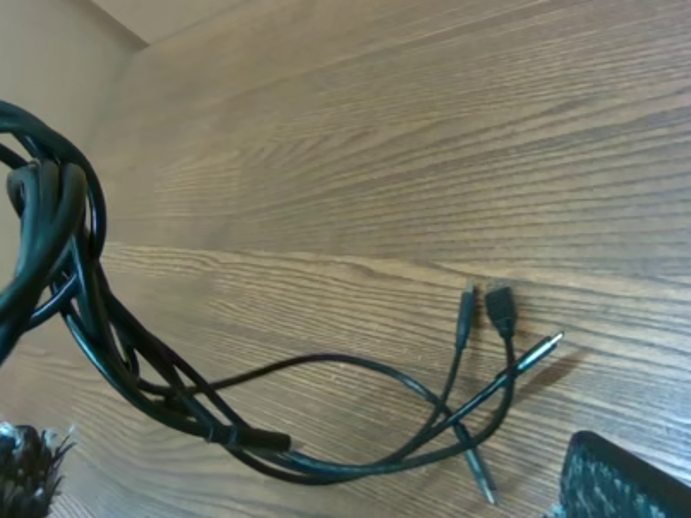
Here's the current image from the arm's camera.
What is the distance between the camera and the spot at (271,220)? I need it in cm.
~53.0 centimeters
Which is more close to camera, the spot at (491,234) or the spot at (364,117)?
The spot at (491,234)
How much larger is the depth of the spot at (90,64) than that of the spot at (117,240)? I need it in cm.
~23.7 centimeters
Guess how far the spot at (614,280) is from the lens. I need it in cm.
~31.3 centimeters
